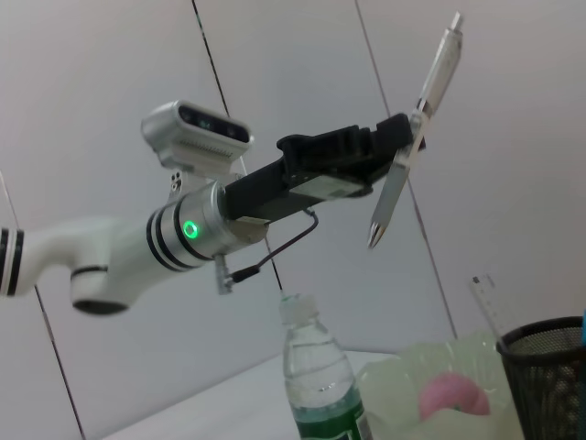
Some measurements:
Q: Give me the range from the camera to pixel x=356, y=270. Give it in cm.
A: 87.6 cm
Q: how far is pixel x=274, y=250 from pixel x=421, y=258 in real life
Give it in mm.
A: 370 mm
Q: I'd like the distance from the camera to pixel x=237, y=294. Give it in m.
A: 1.029 m
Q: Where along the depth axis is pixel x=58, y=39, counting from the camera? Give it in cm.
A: 91.4 cm
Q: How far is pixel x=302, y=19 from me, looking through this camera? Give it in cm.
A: 83.3 cm
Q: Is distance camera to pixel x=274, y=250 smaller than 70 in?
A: Yes
